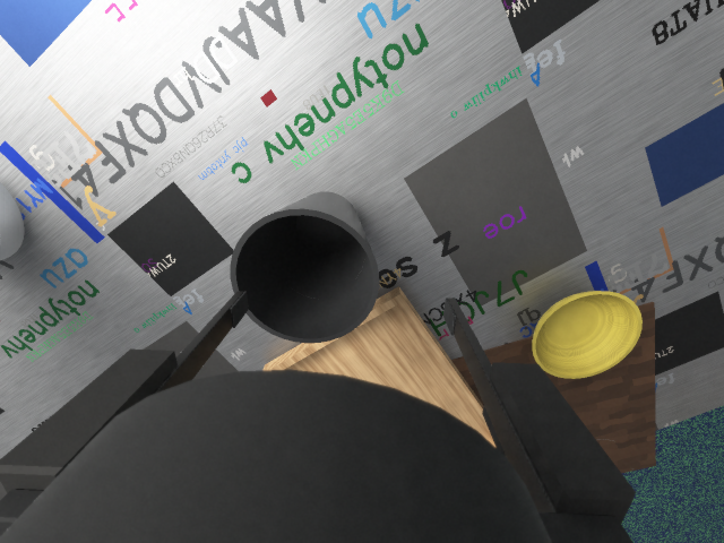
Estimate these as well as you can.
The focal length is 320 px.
Camera-wise, the cup at 307,269 or the bowl at 586,334, which is closer?
=> The cup
Camera-wise, point 223,105 or point 408,330, which is closer?
=> Point 223,105
Camera-wise, point 462,230 or point 131,338, which is closer?
=> Point 462,230
Let me know the depth of point 287,160. [mm] A rough figure will do.
=> About 244 mm
